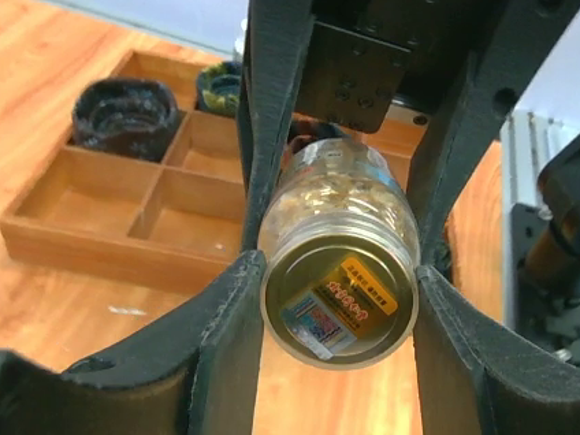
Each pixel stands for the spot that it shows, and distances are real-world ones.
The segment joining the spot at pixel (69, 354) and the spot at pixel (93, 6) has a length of twenty-three inches.
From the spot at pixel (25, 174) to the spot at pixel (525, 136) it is twenty-three inches.
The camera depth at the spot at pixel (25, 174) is nineteen inches.
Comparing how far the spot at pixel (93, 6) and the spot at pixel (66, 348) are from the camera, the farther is the spot at pixel (93, 6).
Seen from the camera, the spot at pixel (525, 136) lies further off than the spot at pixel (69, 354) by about eleven inches.
